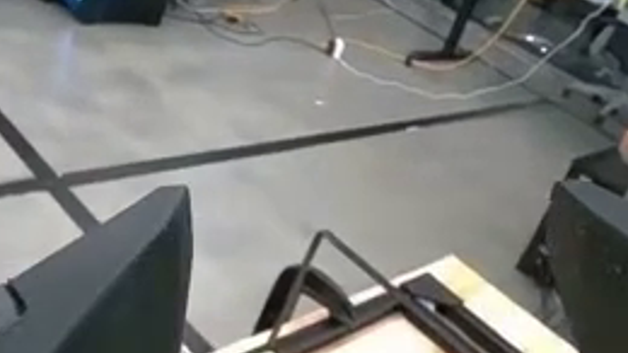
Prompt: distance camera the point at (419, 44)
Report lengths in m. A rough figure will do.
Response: 5.3

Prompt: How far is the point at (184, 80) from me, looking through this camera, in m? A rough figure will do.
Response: 3.5

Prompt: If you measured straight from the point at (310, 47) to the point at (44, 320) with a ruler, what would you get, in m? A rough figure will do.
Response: 4.5

